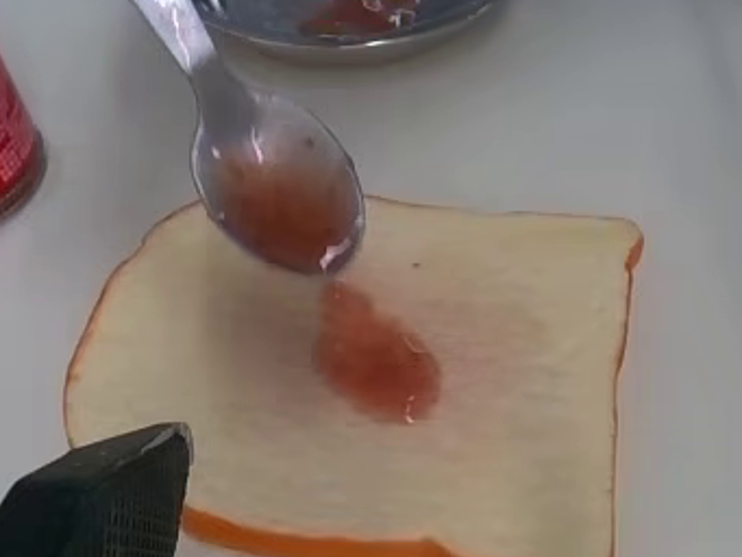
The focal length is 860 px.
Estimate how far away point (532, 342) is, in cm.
21.1
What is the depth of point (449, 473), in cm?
19.6
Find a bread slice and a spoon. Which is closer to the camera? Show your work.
Bread slice: pixel (486, 492), depth ≈ 19.4 cm
Spoon: pixel (273, 172), depth ≈ 16.4 cm
Comparison: 16.4 < 19.4
Closer to the camera: spoon
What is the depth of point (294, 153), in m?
0.17
